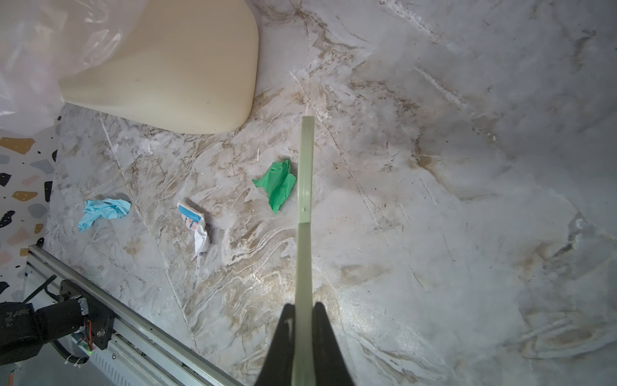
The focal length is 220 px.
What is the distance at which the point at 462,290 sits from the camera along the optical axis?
216mm

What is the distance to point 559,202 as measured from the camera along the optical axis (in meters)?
0.193

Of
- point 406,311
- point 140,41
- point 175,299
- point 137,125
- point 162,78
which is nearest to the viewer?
point 140,41

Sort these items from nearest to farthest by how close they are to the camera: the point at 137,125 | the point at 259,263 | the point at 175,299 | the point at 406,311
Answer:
the point at 406,311 < the point at 259,263 < the point at 175,299 < the point at 137,125

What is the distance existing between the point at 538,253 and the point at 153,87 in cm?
38.1

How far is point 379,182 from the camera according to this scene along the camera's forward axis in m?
0.252

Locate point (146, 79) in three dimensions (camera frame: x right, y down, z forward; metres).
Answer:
(-0.139, -0.093, 0.192)

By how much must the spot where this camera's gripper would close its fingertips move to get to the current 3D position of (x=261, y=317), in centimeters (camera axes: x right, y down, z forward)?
(-5.9, 11.5, 20.9)

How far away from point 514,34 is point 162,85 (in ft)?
1.123

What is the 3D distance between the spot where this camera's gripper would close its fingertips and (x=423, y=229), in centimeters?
18.9

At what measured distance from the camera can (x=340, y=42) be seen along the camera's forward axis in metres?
0.279

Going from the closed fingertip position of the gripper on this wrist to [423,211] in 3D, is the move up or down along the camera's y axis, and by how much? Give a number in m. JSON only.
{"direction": "up", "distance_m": 0.030}

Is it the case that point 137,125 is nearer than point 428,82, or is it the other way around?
point 428,82

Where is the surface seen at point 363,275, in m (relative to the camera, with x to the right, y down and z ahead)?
(0.070, 0.092, 0.254)

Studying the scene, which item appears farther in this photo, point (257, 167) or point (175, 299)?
point (175, 299)

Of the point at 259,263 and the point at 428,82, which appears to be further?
the point at 259,263

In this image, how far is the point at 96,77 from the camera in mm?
169

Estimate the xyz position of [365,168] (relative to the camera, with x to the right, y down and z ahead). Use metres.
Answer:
(0.074, -0.025, 0.258)

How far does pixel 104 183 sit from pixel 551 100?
71.5cm

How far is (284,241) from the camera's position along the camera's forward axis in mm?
295

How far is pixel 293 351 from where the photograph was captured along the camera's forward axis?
0.068 meters

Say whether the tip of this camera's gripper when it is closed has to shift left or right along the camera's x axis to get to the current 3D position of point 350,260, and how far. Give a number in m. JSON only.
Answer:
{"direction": "right", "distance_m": 0.057}

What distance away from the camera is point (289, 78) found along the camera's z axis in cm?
30.5

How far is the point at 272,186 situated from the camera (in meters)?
0.278

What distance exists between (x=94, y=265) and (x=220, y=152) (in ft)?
1.319

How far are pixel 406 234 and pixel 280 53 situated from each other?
11.16 inches

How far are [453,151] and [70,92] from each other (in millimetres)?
345
